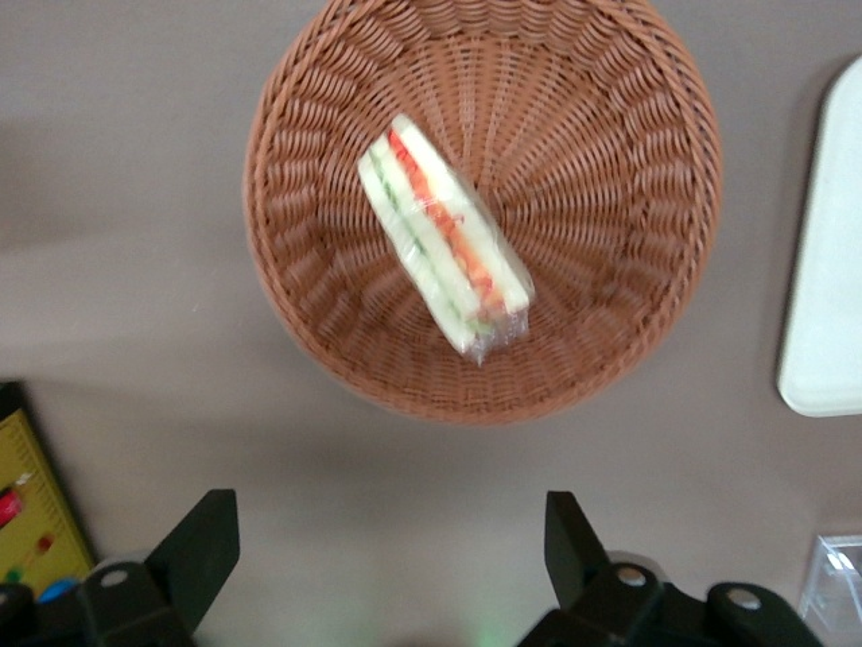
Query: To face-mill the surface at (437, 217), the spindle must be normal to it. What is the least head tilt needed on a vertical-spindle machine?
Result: 41°
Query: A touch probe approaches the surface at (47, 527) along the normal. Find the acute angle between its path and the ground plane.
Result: 1°
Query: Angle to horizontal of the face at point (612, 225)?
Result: 2°
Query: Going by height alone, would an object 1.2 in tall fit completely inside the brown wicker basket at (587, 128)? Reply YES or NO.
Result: YES
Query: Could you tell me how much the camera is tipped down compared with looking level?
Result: 67°
